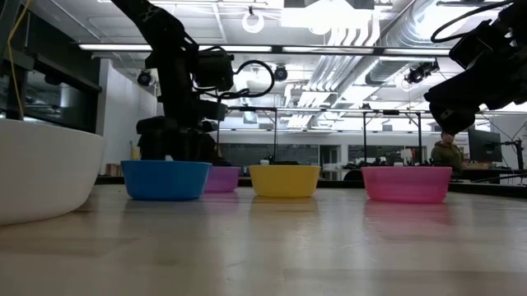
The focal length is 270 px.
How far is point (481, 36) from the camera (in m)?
0.358
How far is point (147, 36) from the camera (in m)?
0.483
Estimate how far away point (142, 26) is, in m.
0.470
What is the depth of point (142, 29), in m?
0.479
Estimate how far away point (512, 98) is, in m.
0.342
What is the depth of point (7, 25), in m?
0.414
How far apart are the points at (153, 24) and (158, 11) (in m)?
0.025
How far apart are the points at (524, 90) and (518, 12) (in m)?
0.122
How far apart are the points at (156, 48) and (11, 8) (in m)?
0.212
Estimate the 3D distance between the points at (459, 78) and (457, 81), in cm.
0.5
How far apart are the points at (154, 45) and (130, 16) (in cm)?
6.2
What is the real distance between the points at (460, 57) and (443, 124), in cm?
10.1
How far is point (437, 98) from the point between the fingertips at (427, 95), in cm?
1.2
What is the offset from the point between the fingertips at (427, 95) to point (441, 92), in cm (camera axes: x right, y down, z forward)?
1.1, -0.2, -1.0
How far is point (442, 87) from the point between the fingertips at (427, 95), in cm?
1.8
